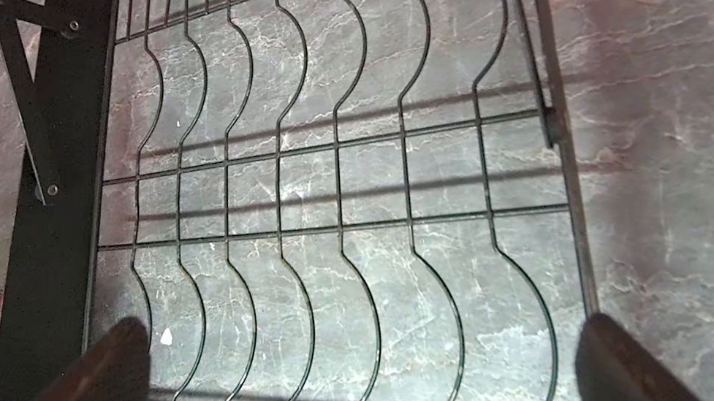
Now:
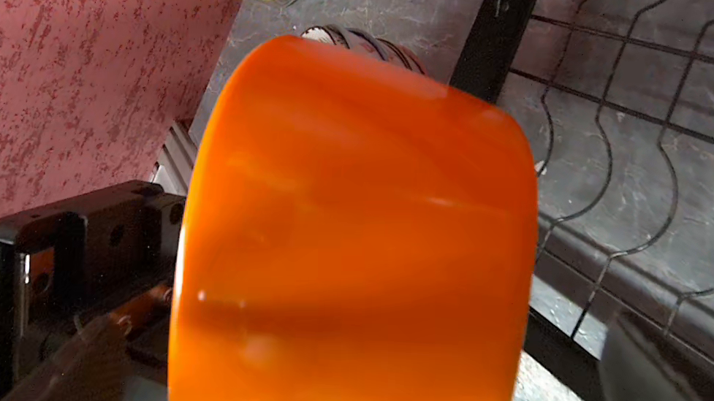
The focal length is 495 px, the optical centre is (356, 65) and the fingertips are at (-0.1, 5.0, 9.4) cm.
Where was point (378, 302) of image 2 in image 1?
out of view
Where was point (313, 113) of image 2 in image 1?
out of view
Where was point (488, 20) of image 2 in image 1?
[40, 212]
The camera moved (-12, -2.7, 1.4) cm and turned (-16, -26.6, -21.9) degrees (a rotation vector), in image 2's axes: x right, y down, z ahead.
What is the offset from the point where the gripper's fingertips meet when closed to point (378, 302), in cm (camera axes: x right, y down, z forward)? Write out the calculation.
In image 1: out of view, so can't triangulate
Estimated depth ≈ 10.5 cm
Right of the camera ≈ 0.5 cm
Down from the camera ≈ 4.7 cm
From the fingertips = (right, down, depth) - fingertips = (0.5, 4.7, 10.5) - (-0.1, 5.0, 9.4) = (0.6, -0.3, 1.1) cm
Would closing now pinch that exact spot? maybe
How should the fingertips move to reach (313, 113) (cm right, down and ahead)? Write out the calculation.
In image 1: out of view, so can't triangulate
Estimated depth ≈ 11.4 cm
Right of the camera = (x - centre x) × depth / focal length = (313 - 356) × 11.4 / 495 = -1.0 cm
Down from the camera = (y - centre y) × depth / focal length = (113 - 65) × 11.4 / 495 = 1.1 cm
From the fingertips = (right, down, depth) - fingertips = (-1.0, 1.1, 11.4) - (-0.1, 5.0, 9.4) = (-0.9, -3.9, 2.0) cm
Would closing now pinch that exact spot? no
